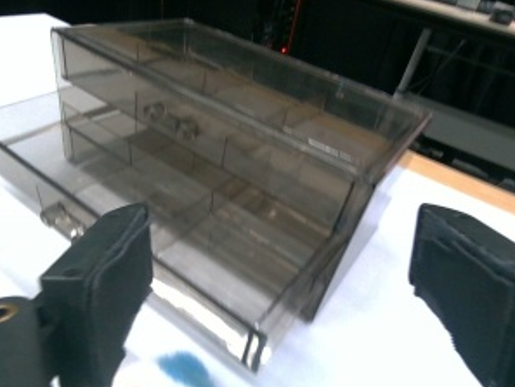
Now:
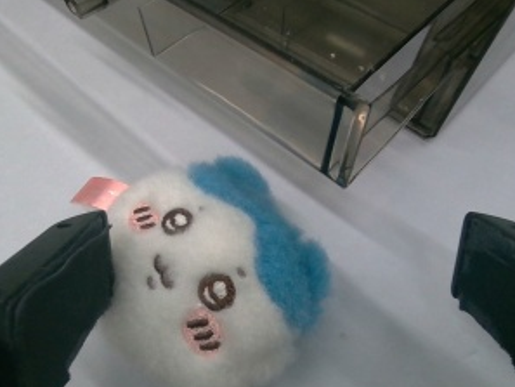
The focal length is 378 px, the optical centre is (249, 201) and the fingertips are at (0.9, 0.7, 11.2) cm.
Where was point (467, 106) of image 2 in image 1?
[332, 296]
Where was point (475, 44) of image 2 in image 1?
[326, 272]
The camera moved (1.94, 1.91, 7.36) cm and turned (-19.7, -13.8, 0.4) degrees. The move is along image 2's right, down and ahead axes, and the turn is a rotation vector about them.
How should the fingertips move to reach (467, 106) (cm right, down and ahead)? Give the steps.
Same point in image 1: (332, 296)
Lens distortion: small
Without the rotation = (332, 296) rotated by (19.7, 13.8, -0.4) degrees = (432, 165)
Shift in y = 165 - 106 = 59 px
Pixels from centre = 165 - 201 = -36 px
Depth = (focal length * move down - pixels from centre * move ahead) / shift = (378 * 1.91 - (-36) * 7.36) / 59 = (721.98 - (-264.96)) / 59 = 986.94 / 59 = 16.7 cm
Right of the camera = (x - centre x) * depth / focal length = (467 - 249) * 16.7 / 378 = 9.6 cm
Down from the camera = (y - centre y) * depth / focal length = (106 - 201) * 16.7 / 378 = -4.2 cm
Offset = (right, down, depth) - fingertips = (9.6, -4.2, 16.7) - (0.9, 0.7, 11.2) = (8.7, -4.9, 5.5) cm
Between the fingers? no
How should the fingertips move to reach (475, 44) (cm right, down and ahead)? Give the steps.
Same point in image 1: (326, 272)
Lens distortion: small
Without the rotation = (326, 272) rotated by (19.7, 13.8, -0.4) degrees = (428, 140)
Shift in y = 140 - 44 = 96 px
Pixels from centre = 140 - 201 = -61 px
Depth = (focal length * move down - pixels from centre * move ahead) / shift = (378 * 1.91 - (-61) * 7.36) / 96 = (721.98 - (-448.96)) / 96 = 1170.94 / 96 = 12.2 cm
Right of the camera = (x - centre x) * depth / focal length = (475 - 249) * 12.2 / 378 = 7.3 cm
Down from the camera = (y - centre y) * depth / focal length = (44 - 201) * 12.2 / 378 = -5.1 cm
Offset = (right, down, depth) - fingertips = (7.3, -5.1, 12.2) - (0.9, 0.7, 11.2) = (6.4, -5.8, 1.0) cm
Between the fingers? no
